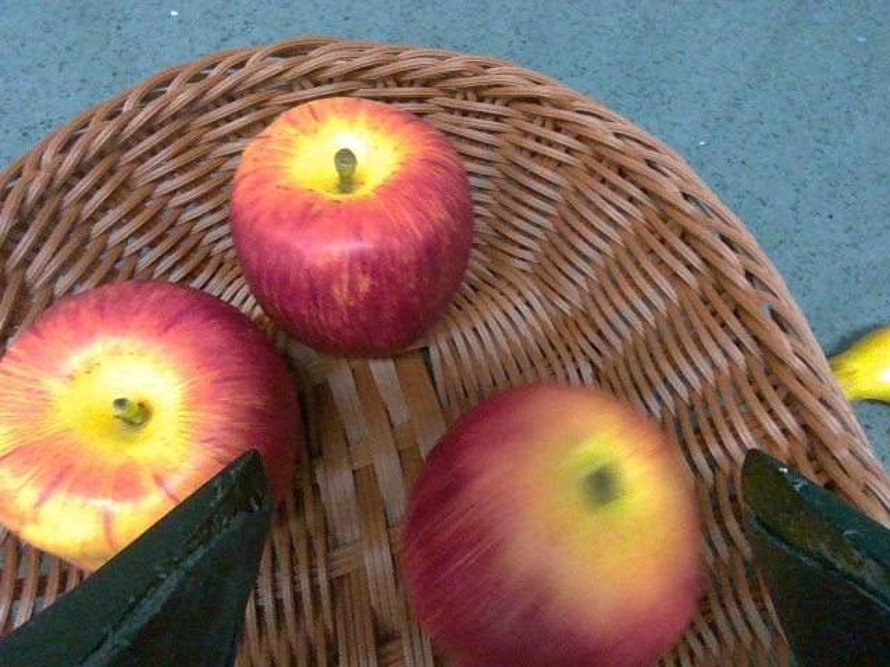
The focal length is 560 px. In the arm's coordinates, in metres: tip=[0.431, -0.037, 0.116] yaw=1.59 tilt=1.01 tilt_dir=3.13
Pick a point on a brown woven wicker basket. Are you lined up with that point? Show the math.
Brown woven wicker basket: pixel (616, 278)
Going straight down, the gripper lands at: (486, 471)
Offset right in the picture ~ 0.055 m
Offset up in the picture ~ 0.081 m
Picture right, in the arm's axes = (cos(yaw), sin(yaw)) = (cos(1.59), sin(1.59)) = (-0.019, 1.000)
Picture up, in the arm's axes = (-sin(yaw), cos(yaw)) = (-1.000, -0.019)
Move = offset right * picture right + offset up * picture up = 0.055 * (-0.019, 1.000) + 0.081 * (-1.000, -0.019) = (-0.082, 0.053) m
New position = tip + move = (0.431, -0.037) + (-0.082, 0.053) = (0.349, 0.016) m
Length of the move = sqrt((-0.082)**2 + 0.053**2) = 0.098 m
Lined up (within 0.02 m)? 0.098 >= 0.02, so no
